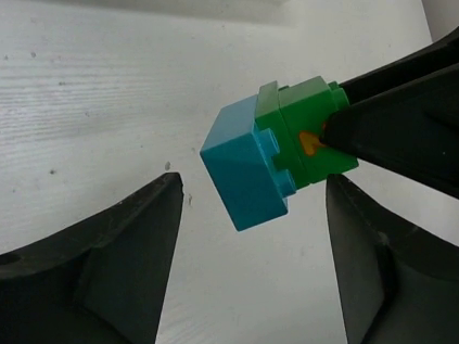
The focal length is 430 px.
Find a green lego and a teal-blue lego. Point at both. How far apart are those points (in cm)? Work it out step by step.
Green lego: at (267, 116), depth ≈ 15.0 cm
Teal-blue lego: at (238, 151), depth ≈ 13.9 cm
Gap across the image ≈ 1.5 cm
Depth gap = 15.0 - 13.9 = 1.1 cm
Total distance = √(gap across the image² + depth gap²) = √(1.5² + 1.1²) = 1.9 cm
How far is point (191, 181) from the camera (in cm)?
28.2
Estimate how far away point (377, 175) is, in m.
0.474
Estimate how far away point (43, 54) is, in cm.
22.5
